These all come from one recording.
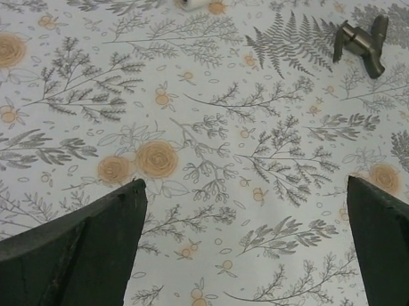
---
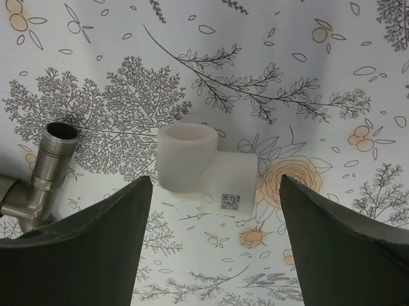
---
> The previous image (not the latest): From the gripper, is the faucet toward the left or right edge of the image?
right
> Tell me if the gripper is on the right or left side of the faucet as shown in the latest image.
right
